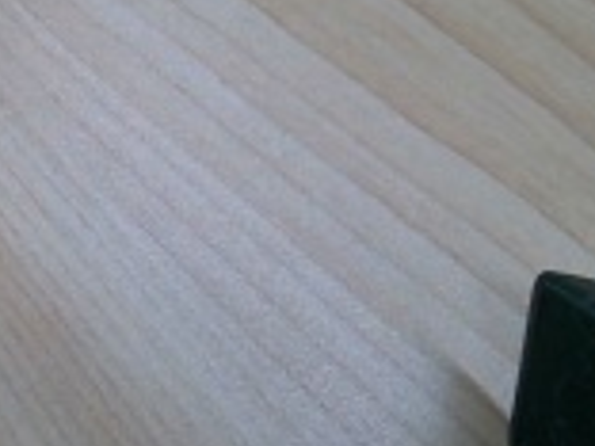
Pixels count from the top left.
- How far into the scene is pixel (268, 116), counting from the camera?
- Roughly 0.13 m
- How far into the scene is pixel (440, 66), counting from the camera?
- Roughly 0.14 m
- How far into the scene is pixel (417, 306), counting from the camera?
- Roughly 0.12 m
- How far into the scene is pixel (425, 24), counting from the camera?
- Roughly 0.14 m
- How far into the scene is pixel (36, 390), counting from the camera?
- Roughly 0.10 m
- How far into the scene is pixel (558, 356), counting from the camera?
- Roughly 0.09 m
